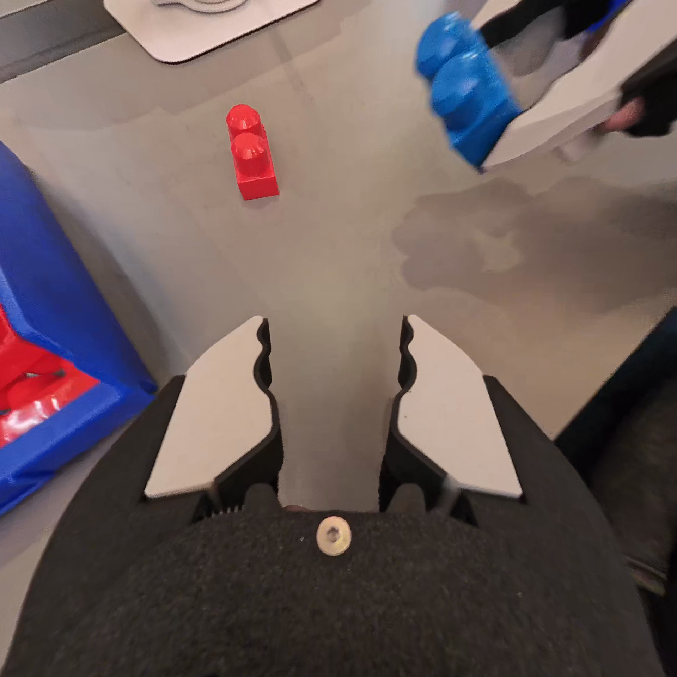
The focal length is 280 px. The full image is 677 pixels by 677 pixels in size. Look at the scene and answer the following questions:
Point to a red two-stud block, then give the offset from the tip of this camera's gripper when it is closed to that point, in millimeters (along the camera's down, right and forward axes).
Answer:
(252,153), offset (-129, -63, 70)

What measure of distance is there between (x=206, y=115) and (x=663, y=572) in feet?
1.779

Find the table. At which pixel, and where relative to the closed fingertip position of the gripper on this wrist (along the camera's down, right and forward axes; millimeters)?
[329, 256], offset (-56, -6, 84)

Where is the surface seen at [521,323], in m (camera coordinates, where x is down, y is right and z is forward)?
(-0.011, 0.134, 0.208)

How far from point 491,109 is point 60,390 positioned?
0.278 metres

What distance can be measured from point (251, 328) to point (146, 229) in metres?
0.196

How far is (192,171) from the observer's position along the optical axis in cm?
25.6

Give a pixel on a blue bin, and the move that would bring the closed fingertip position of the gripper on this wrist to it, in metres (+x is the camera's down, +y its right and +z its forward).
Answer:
(55,293), offset (-0.012, -0.136, -0.006)

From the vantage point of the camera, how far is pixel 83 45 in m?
0.315

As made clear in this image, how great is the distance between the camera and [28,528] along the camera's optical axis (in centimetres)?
16.7

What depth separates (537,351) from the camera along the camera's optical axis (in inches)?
7.93

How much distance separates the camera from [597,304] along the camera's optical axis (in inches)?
8.39

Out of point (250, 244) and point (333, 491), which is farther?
point (250, 244)

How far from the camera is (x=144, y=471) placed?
2.47 inches

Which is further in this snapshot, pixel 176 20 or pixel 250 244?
pixel 176 20

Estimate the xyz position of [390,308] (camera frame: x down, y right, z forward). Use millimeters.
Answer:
(-23, 39, 213)

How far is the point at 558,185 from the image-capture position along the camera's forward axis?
0.822 feet

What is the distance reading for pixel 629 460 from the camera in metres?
0.249

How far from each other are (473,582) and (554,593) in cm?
1.2

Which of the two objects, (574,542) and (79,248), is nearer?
(574,542)
